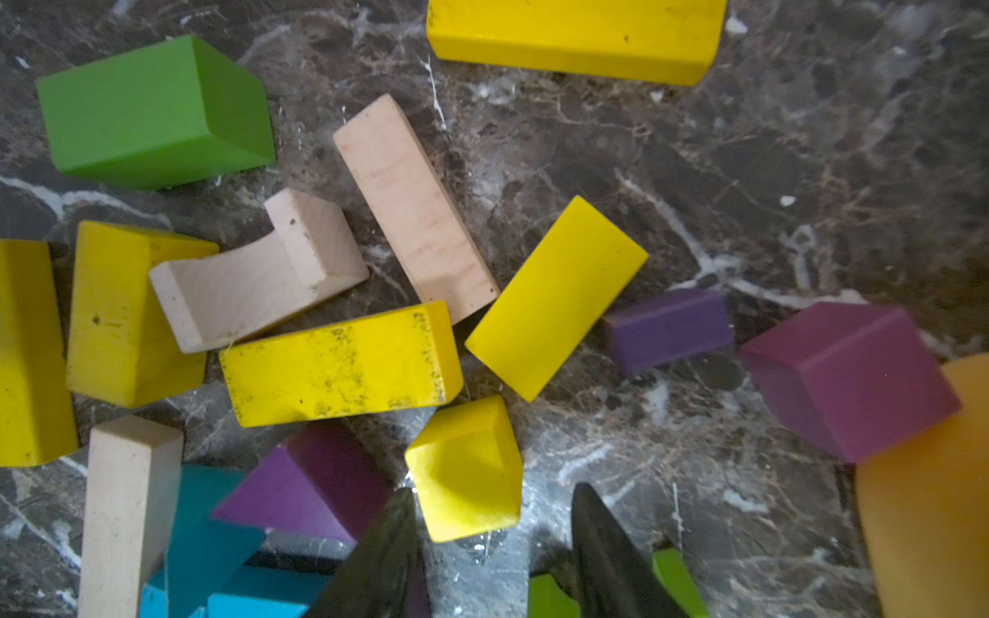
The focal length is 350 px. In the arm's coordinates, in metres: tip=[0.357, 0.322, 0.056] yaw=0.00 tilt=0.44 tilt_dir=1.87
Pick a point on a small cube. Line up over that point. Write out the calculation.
Small cube: pixel (465, 467)
Going straight down, the gripper lands at: (499, 482)
Offset right in the picture ≈ -0.010 m
Offset up in the picture ≈ 0.003 m
Picture right, in the arm's axes = (cos(yaw), sin(yaw)) = (cos(0.00), sin(0.00)) = (1.000, 0.000)
Picture up, in the arm's axes = (-sin(yaw), cos(yaw)) = (0.000, 1.000)
Move = offset right × picture right + offset up × picture up = -0.010 × (1.000, 0.000) + 0.003 × (0.000, 1.000) = (-0.010, 0.003) m
Target = tip + move = (0.357, 0.322) + (-0.010, 0.003) = (0.347, 0.325) m
Distance to move = √((-0.010)² + 0.003²) = 0.010 m
Lined up to begin with (within 0.02 m)? 0.010 < 0.02, so yes
